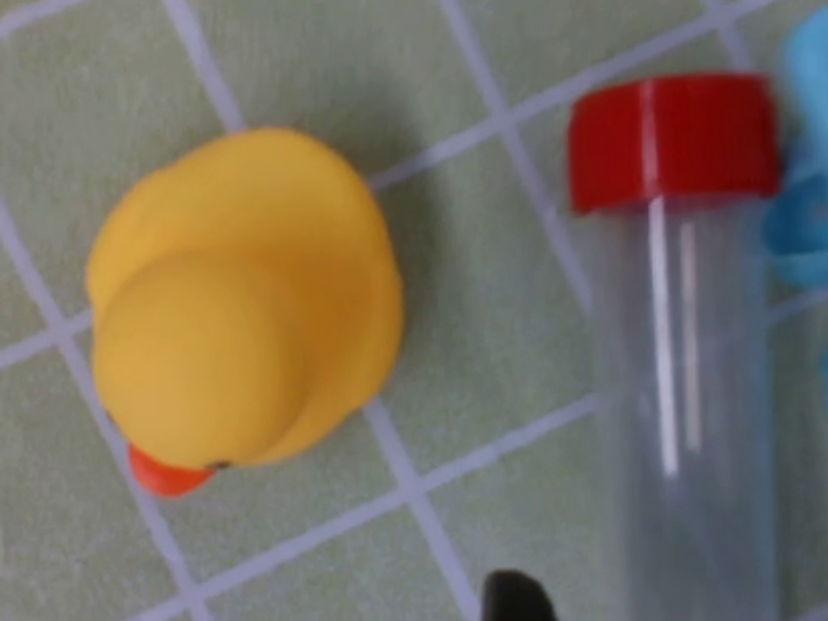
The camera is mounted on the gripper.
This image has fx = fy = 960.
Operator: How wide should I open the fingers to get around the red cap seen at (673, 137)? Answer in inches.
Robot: 0.7
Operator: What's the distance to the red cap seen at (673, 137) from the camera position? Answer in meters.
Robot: 0.139
